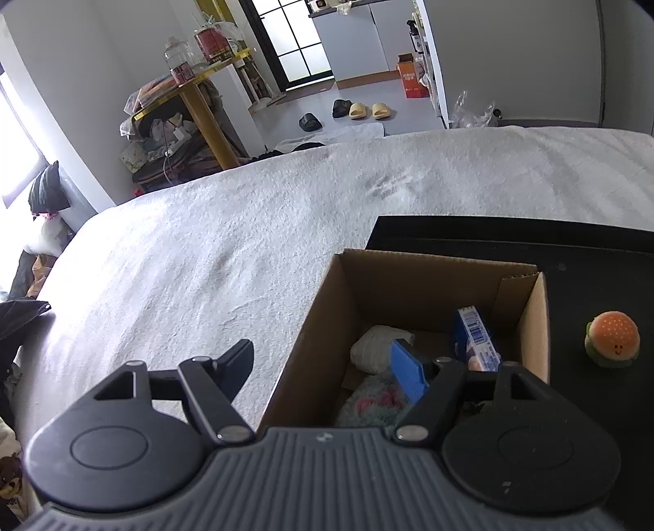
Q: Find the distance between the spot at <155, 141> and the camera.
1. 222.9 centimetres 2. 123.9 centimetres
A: 2. 123.9 centimetres
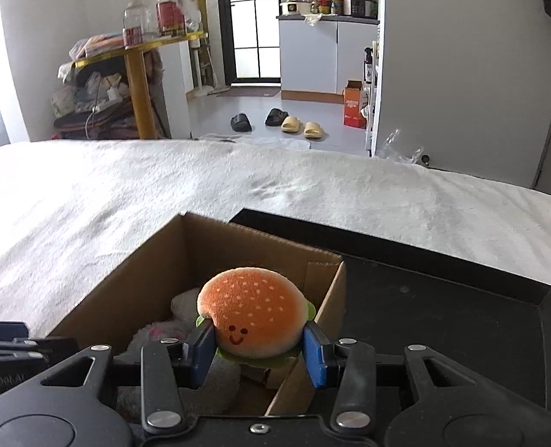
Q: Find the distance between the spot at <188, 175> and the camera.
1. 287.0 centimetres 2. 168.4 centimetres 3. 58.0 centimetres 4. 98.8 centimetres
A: 3. 58.0 centimetres
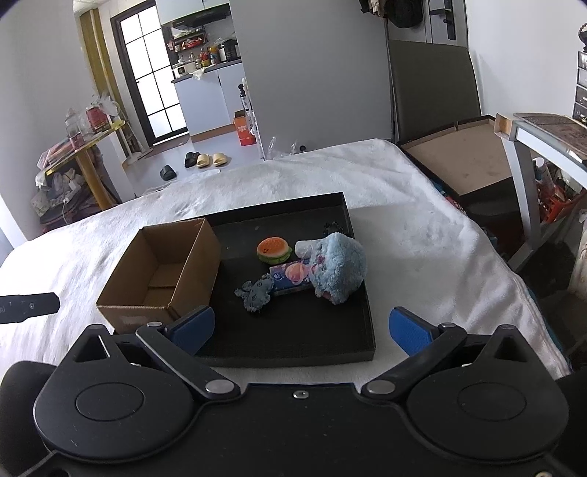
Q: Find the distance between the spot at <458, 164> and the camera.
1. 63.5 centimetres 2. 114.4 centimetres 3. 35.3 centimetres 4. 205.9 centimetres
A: 1. 63.5 centimetres
